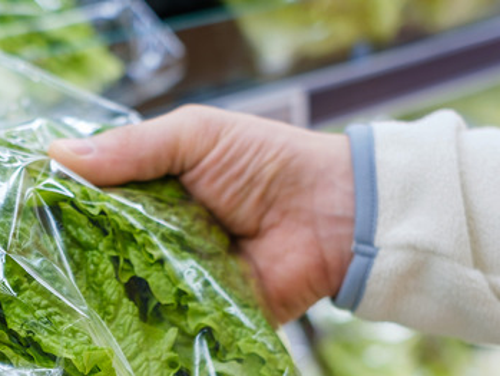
The gray cuff trim, length end to end?
Answer: 7.6 centimeters
What depth would a depth sensor at the camera report for the gray cuff trim?
Answer: 51.5 centimeters
